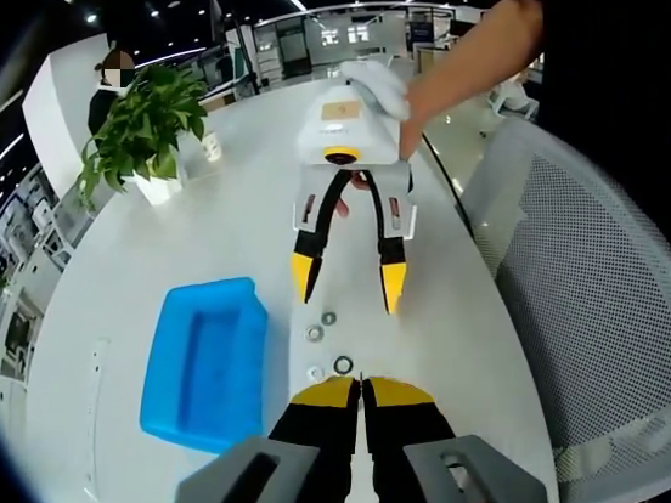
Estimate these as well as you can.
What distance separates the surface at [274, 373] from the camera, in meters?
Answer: 0.224m from the camera.
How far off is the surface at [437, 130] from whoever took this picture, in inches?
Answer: That's 94.2in.
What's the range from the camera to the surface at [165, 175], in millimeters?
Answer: Estimated at 461mm.
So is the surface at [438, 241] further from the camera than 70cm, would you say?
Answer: No
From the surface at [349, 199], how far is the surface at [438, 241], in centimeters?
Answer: 15.3cm
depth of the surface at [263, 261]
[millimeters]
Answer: The depth is 331mm.
